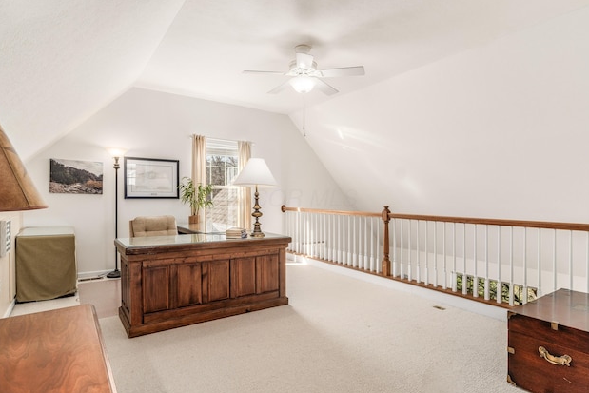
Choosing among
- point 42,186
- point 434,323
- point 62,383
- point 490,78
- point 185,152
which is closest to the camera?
point 62,383

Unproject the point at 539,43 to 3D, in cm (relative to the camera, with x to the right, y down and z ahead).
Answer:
(237, -148, 315)

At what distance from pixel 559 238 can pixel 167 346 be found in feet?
17.0

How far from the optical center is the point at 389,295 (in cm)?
394

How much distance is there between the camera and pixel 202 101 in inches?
224

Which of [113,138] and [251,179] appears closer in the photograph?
[251,179]

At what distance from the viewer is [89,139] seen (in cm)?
474

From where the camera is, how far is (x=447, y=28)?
10.4 feet

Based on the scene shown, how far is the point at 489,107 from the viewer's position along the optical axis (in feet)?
12.9

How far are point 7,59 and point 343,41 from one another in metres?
2.96

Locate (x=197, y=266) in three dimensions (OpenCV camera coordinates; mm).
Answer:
(-894, 649, 3006)

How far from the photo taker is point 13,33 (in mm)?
1144

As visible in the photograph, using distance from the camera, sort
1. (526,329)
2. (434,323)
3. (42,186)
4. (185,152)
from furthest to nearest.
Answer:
(185,152), (42,186), (434,323), (526,329)

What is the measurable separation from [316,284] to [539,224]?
2577 mm

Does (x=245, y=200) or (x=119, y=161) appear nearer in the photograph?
(x=119, y=161)

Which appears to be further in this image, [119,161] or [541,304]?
[119,161]

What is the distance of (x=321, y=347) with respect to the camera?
8.33ft

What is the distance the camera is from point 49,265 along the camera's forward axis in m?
3.71

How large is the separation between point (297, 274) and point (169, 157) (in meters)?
2.81

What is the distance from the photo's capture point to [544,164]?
397 centimetres

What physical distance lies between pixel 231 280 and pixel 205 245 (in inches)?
18.4

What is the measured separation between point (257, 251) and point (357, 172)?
12.7 feet

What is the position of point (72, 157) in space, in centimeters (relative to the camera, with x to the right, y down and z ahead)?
(-313, -55, 463)
